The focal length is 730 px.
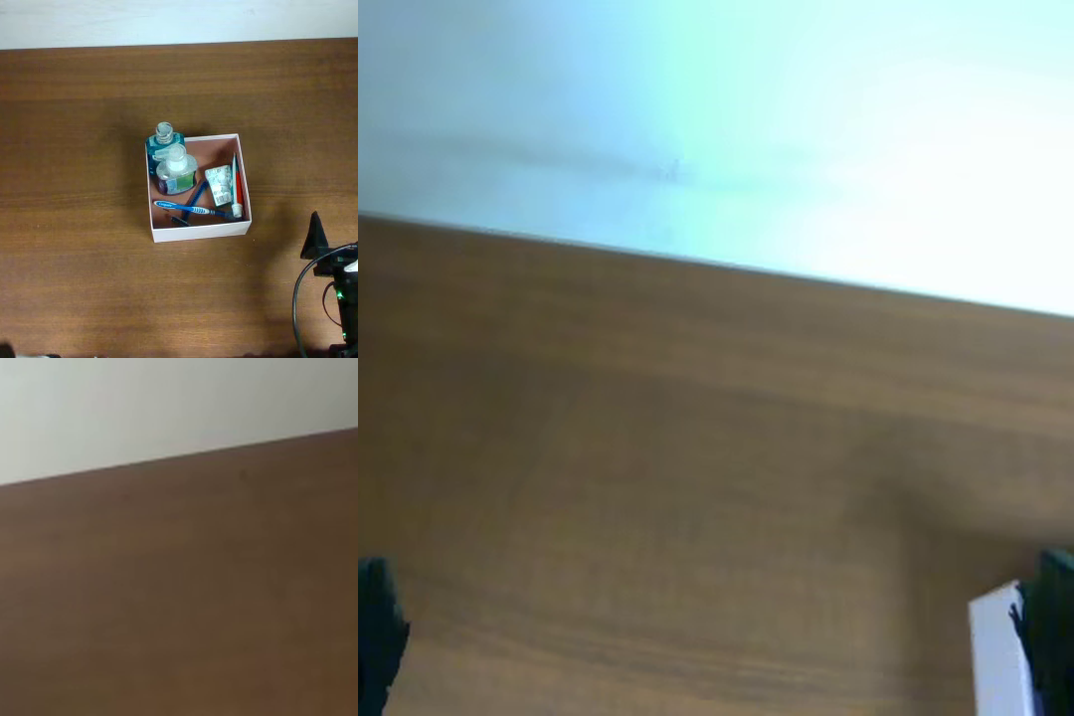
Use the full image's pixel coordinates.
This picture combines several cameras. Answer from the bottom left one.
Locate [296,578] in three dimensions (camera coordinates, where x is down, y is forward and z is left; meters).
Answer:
(0.025, 0.447, -0.069)

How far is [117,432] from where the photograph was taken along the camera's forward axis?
61.5 centimetres

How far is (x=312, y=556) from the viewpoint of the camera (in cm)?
46.8

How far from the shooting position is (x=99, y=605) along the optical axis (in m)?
0.444

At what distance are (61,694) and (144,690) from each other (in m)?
0.043

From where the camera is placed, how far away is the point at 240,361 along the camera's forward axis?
59.8cm

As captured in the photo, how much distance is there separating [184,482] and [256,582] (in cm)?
15.9

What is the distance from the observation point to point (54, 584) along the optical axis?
1.534 ft

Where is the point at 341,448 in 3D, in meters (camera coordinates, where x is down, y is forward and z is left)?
(-0.071, 0.605, -0.129)

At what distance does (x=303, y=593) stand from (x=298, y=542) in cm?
6.0

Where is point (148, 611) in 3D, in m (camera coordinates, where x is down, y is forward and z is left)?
(0.045, 0.431, 0.019)

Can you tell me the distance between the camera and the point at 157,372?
1.950ft

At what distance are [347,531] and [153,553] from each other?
0.128m

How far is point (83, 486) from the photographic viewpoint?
59.6 cm

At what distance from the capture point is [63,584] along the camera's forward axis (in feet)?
1.529

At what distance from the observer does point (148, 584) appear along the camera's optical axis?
0.456m

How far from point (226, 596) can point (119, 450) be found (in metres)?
0.230
